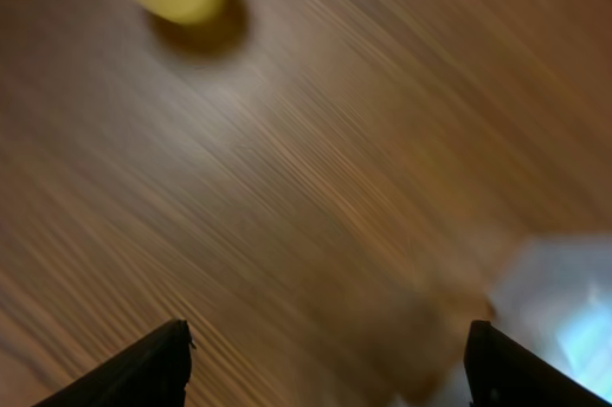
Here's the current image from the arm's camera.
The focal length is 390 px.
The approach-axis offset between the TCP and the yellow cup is 8 inches.
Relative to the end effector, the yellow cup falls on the left.
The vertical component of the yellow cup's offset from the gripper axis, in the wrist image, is 3 inches up.
